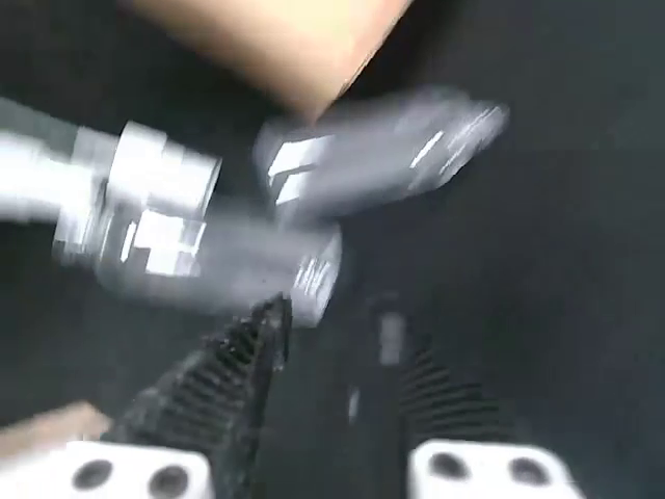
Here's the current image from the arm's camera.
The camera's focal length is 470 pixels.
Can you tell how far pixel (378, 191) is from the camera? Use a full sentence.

The distance between the lens and pixel (378, 191) is 231 mm.

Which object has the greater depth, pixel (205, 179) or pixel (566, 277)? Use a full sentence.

Given pixel (205, 179) and pixel (566, 277), the farther one from the lens is pixel (566, 277).

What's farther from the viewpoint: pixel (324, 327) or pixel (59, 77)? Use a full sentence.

When pixel (324, 327) and pixel (59, 77) are compared by camera distance, the farther is pixel (324, 327).

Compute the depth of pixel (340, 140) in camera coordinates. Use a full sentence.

In camera coordinates, pixel (340, 140) has a depth of 219 mm.

